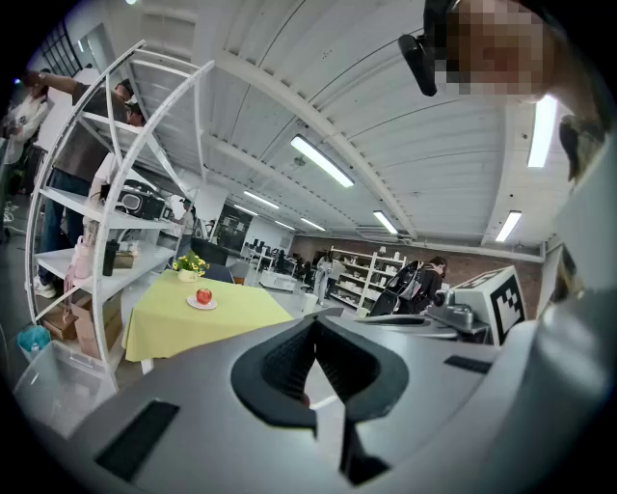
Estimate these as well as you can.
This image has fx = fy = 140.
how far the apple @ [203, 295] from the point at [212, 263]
I get 2.6 ft.
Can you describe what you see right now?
I see a large workshop or office-like room with a cloth-covered table, white metal shelves, several people, and my gripper in the foreground.
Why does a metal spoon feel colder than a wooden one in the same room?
Metal conducts heat away from your hand faster than wood does.
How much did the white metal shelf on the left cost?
I can't tell its price just from looking at it.
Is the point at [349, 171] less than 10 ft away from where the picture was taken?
yep
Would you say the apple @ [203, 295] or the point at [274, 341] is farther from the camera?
The apple @ [203, 295] is more distant.
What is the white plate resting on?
The table with the yellow-green cloth
